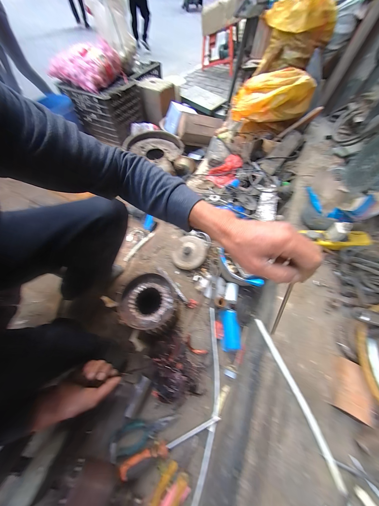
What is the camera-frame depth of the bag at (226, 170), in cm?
88.0
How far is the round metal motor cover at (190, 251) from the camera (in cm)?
65.5
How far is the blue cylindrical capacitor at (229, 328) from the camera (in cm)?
52.1
